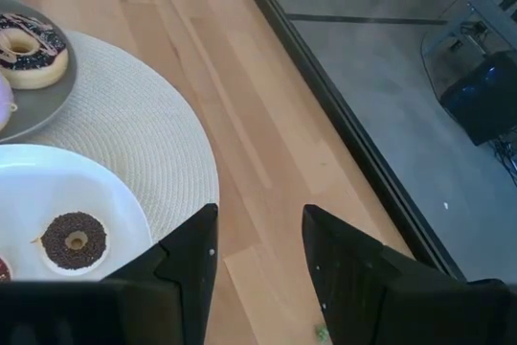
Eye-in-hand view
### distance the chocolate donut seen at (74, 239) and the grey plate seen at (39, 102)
146 millimeters.

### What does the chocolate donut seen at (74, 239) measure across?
46 millimeters.

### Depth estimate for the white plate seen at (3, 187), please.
253 millimeters.

